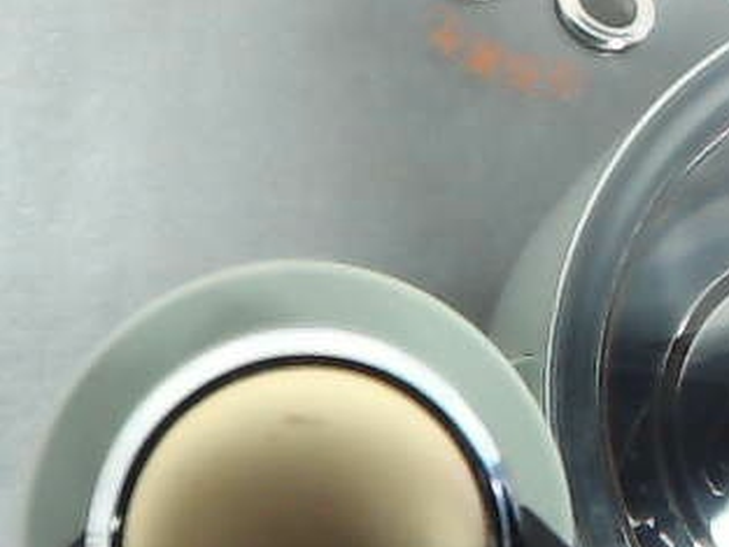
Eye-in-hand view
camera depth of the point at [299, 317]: 11.8cm
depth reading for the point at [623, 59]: 44.2cm
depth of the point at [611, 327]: 28.8cm
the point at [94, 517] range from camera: 10.7cm
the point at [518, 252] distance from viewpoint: 42.6cm
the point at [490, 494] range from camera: 11.1cm
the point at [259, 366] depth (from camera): 11.0cm
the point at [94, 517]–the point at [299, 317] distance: 3.1cm
